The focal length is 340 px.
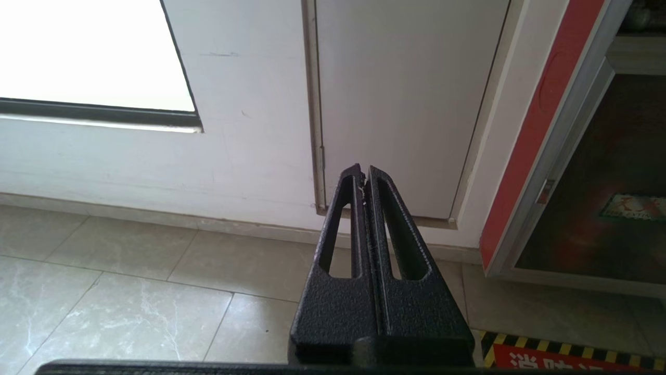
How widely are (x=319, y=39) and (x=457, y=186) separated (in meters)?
0.696

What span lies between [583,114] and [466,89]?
0.313 m

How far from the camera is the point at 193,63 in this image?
106.3 centimetres

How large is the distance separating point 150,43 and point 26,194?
1212 mm

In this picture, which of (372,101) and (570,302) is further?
(570,302)

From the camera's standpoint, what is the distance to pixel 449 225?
52.99 inches

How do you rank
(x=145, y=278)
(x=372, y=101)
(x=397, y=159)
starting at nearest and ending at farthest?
(x=372, y=101)
(x=397, y=159)
(x=145, y=278)

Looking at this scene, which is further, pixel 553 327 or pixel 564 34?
pixel 553 327

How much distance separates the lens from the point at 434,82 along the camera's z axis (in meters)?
1.002

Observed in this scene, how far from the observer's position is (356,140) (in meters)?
1.182

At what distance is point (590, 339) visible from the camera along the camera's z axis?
117.6 centimetres

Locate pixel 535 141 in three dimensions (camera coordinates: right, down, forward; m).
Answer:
(0.534, -0.134, 0.906)

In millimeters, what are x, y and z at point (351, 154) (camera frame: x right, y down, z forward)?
(59, -134, 1226)

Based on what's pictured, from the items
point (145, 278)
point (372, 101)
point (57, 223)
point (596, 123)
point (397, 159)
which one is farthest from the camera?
point (57, 223)

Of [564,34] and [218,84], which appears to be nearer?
[564,34]

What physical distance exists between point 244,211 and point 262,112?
0.515 metres

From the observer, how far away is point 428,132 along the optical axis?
43.82 inches

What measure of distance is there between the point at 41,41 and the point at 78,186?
0.664 m

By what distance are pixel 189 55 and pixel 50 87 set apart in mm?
728

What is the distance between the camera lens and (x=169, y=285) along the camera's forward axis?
1388 millimetres

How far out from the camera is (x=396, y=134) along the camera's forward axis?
113.9 cm

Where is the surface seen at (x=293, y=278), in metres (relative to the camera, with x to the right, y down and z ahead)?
(-0.172, 0.353, 1.396)

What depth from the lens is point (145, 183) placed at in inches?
58.47
